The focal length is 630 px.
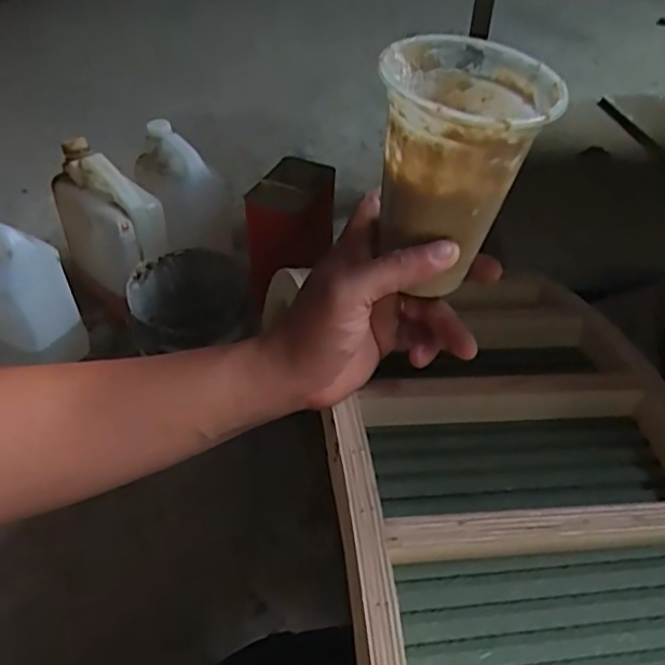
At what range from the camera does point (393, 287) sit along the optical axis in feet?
1.131

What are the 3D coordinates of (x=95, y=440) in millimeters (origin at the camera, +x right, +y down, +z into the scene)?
(-127, 58, 335)

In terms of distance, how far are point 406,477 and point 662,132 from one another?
4.131 ft

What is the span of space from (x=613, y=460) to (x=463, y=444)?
0.106 m

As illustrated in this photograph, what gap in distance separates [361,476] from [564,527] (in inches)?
4.77

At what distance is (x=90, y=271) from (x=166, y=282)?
0.242 metres

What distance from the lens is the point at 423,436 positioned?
41.7 centimetres

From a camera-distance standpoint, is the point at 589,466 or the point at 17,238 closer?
the point at 589,466

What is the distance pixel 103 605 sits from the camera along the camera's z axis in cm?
80.2

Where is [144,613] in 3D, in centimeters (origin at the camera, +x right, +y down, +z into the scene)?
(-24.3, 36.3, 80.7)

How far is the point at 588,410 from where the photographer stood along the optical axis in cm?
44.8

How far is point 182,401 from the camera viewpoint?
346 mm

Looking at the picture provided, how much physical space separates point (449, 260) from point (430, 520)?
0.473 ft

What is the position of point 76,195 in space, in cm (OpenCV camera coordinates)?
(-42.4, -22.6, 103.6)

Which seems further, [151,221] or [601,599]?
[151,221]

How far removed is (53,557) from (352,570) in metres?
0.620

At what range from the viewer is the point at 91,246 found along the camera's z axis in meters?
1.070

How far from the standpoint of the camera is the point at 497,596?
0.359 meters

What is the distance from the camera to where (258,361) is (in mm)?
350

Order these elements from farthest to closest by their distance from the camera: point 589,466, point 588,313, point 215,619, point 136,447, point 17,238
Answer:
point 17,238 → point 215,619 → point 588,313 → point 589,466 → point 136,447

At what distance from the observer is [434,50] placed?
0.343 m

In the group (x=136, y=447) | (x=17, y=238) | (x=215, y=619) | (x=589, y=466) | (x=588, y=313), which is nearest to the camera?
(x=136, y=447)

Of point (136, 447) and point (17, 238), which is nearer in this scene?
point (136, 447)
